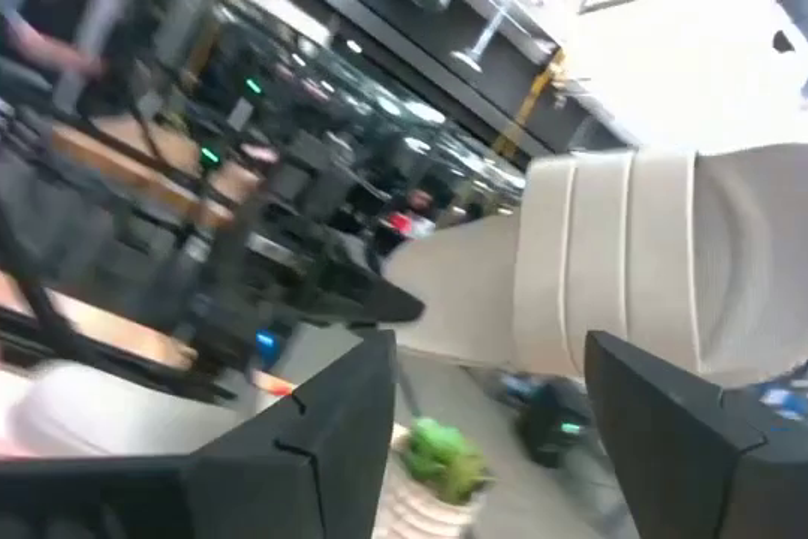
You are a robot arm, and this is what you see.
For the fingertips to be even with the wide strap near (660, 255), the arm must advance 10.6 centimetres.
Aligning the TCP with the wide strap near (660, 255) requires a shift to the right.
